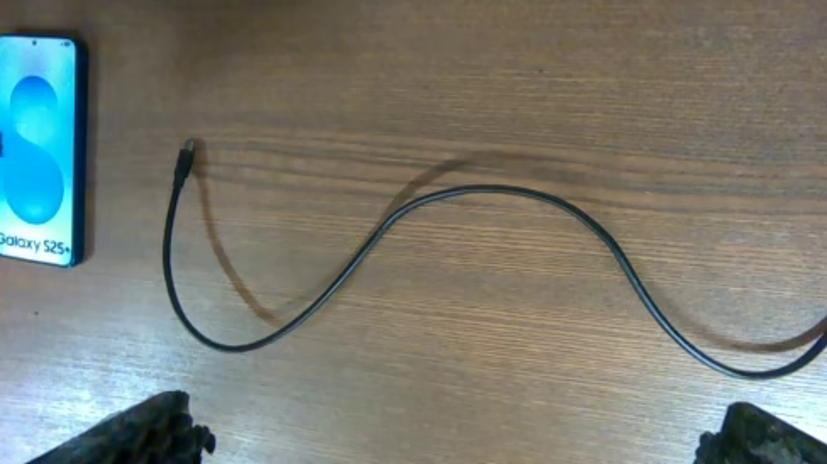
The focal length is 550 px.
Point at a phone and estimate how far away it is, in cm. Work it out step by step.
Pixel: (41, 63)
Edge pixels: (39, 36), (39, 261)
Size in the image = 261 - 36 = 225 px
Real size ≈ 15.7 cm
Depth = focal length × real size / size in the image = 550 × 15.7 / 225 = 38.4 cm
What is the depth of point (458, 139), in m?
0.32
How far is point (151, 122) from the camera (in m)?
0.37
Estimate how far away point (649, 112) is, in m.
0.30
